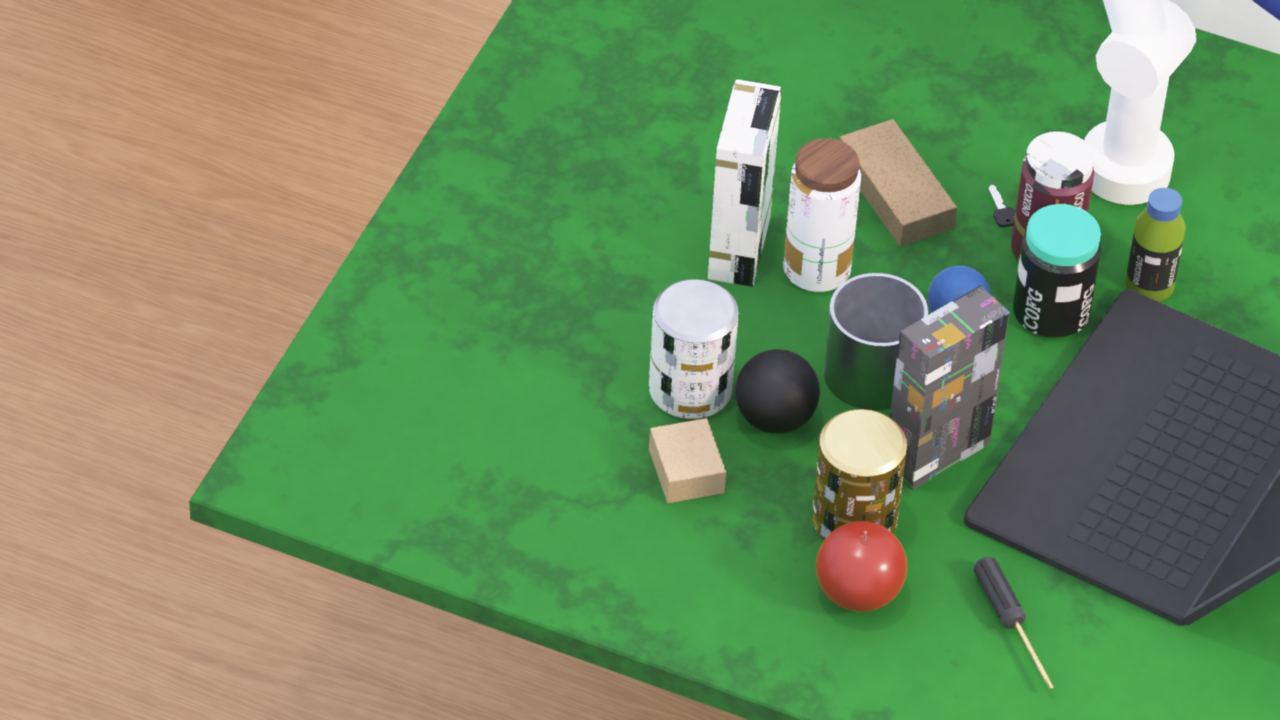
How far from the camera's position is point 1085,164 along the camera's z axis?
395.2 centimetres

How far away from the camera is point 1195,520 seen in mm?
3831

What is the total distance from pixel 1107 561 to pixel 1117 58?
18.93 inches

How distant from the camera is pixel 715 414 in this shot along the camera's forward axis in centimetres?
390.8

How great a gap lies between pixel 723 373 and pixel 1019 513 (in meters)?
0.29

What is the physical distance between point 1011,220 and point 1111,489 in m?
0.34

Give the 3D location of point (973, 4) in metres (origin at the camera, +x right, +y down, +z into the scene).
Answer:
(0.322, -0.344, 4.267)

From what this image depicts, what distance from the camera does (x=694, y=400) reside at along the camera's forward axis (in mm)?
3878

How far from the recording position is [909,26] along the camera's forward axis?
4.24m

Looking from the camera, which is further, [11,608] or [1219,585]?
[11,608]

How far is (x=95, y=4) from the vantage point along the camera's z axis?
5.28 m

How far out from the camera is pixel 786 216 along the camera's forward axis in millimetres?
4071

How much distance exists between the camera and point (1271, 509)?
3.79 m

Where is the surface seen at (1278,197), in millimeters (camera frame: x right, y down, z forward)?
(594, -151, 4110)

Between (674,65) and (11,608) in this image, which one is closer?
(674,65)

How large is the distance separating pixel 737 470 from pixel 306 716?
88.7cm
